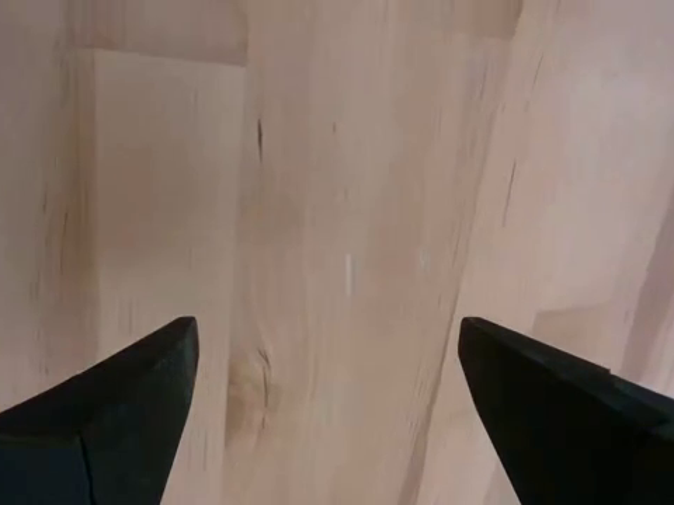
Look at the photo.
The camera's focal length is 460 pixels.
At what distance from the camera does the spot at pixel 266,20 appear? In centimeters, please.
12.5 cm
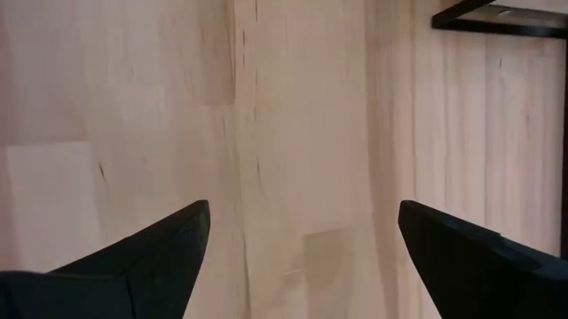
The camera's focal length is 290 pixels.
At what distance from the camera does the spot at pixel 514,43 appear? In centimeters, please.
29.9 cm
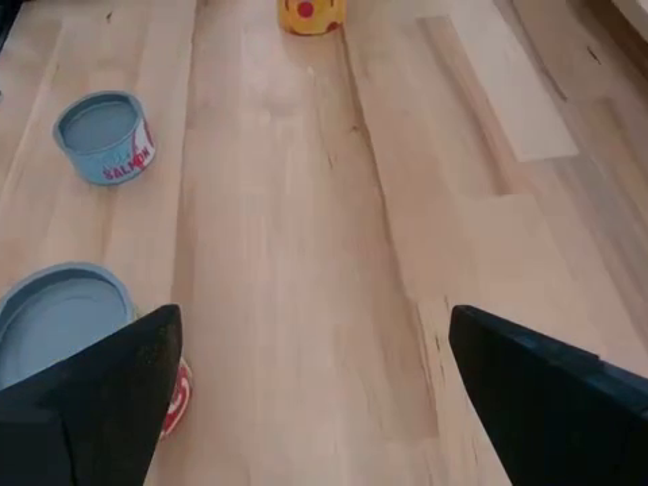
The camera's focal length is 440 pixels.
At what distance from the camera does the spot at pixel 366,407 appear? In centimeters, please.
22.2 cm
